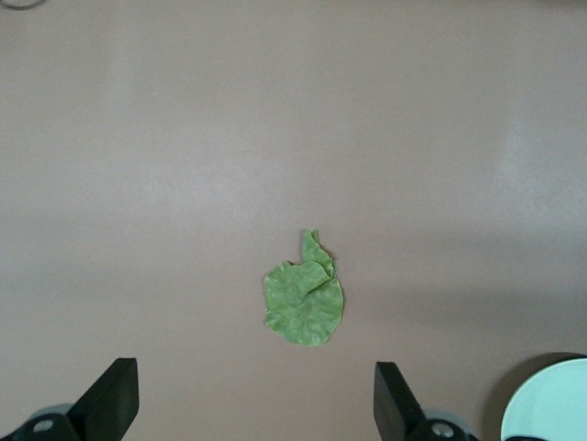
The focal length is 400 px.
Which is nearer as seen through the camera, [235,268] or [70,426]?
[70,426]

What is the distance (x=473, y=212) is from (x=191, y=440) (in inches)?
19.17

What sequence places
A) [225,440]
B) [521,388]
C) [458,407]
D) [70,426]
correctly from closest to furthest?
[70,426] < [521,388] < [458,407] < [225,440]

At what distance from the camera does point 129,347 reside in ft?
1.819

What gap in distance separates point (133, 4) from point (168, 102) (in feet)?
0.467

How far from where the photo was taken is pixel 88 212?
556mm

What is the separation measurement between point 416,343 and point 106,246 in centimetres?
43.9

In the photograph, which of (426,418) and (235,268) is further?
(235,268)

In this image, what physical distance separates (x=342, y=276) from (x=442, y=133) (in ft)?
0.715

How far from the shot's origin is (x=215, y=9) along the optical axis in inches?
20.90

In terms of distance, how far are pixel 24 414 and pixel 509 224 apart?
2.387ft

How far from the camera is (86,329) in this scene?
561 mm

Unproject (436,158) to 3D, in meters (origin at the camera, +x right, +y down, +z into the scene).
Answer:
(0.177, -0.077, 0.506)

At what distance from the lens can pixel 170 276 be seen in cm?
54.6

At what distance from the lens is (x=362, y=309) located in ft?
1.706

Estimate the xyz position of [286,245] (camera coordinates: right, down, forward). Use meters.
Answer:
(-0.009, 0.033, 0.528)

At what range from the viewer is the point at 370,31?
20.12 inches

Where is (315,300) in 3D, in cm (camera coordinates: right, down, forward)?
(2.9, 10.4, 52.0)

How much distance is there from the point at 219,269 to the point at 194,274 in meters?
0.036

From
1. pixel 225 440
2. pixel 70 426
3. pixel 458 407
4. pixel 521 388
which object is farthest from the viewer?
pixel 225 440

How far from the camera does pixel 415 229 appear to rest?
0.511 meters

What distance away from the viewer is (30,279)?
568mm
